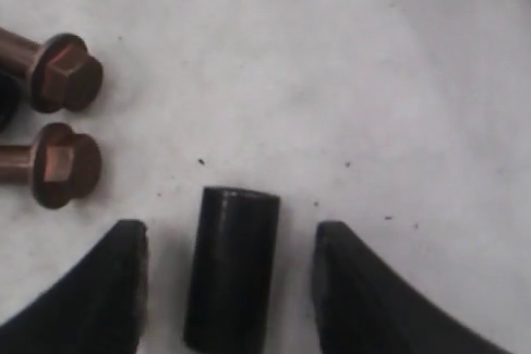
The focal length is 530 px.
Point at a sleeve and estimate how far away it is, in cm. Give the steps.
Location: (231, 272)
Edge pixels: (192, 268), (271, 278)
Apparent size = √((271 − 192)² + (278 − 268)²) = 80 px
Physical size ≈ 1.8 cm
Distance from the camera = focal length × physical size ÷ apparent size = 530 × 1.8 ÷ 80 = 11.9 cm
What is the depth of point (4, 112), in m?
0.137
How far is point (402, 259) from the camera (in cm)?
12.8
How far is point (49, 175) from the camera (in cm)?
12.3
